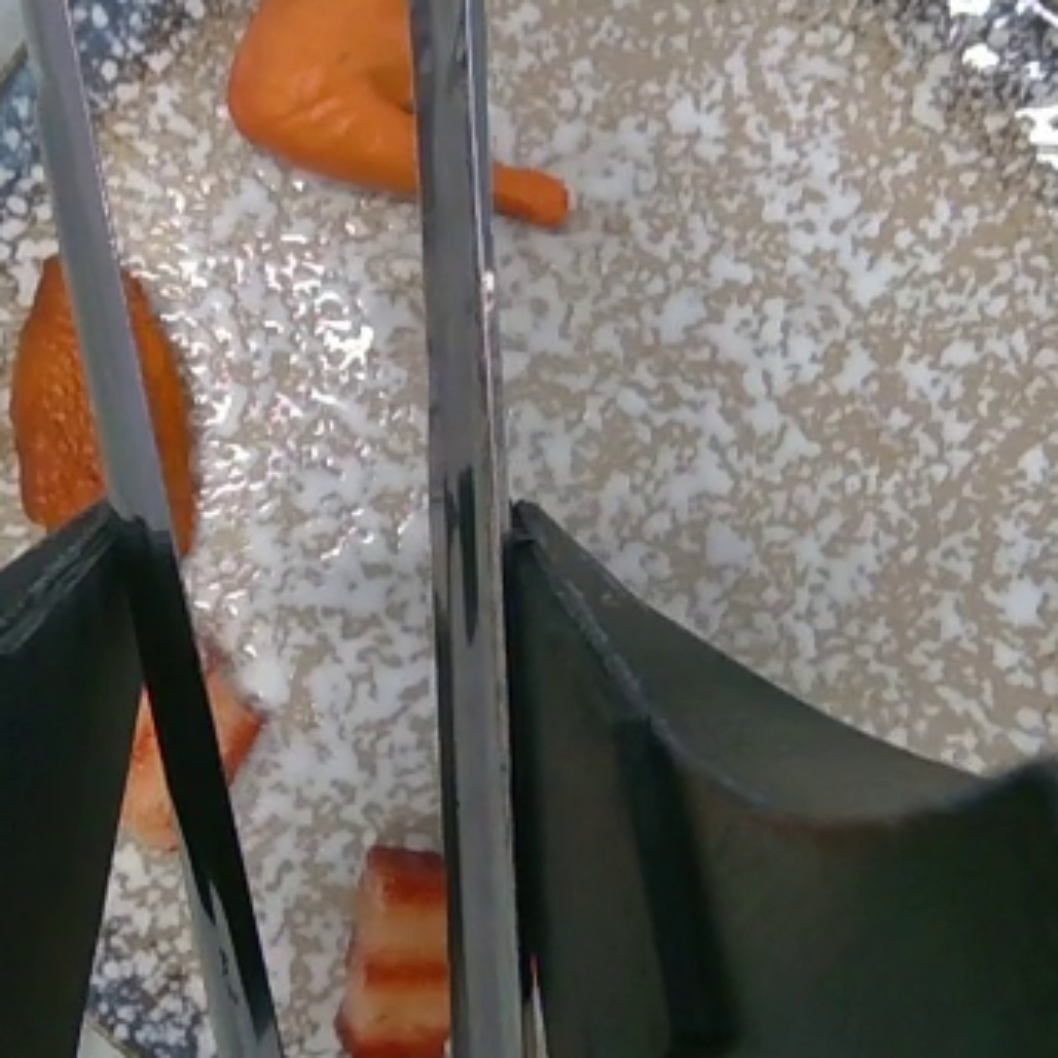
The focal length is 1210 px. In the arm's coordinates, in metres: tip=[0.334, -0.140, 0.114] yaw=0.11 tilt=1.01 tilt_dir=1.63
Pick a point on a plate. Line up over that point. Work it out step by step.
Plate: at (880, 362)
Going straight down, the gripper lands at: (306, 523)
Gap right in the picture ≈ 0.119 m
Gap up in the picture ≈ 0.035 m
Picture right, in the arm's axes = (cos(yaw), sin(yaw)) = (cos(0.11), sin(0.11)) = (0.994, 0.110)
Picture up, in the arm's axes = (-sin(yaw), cos(yaw)) = (-0.110, 0.994)
Move = gap right · picture right + gap up · picture up = 0.119 · (0.994, 0.110) + 0.035 · (-0.110, 0.994) = (0.114, 0.048) m
New position = tip + move = (0.334, -0.140) + (0.114, 0.048) = (0.448, -0.092) m
Distance to move = √(0.114² + 0.048²) = 0.124 m
Already lined up (within 0.02 m)? 0.124 ≥ 0.02, so no
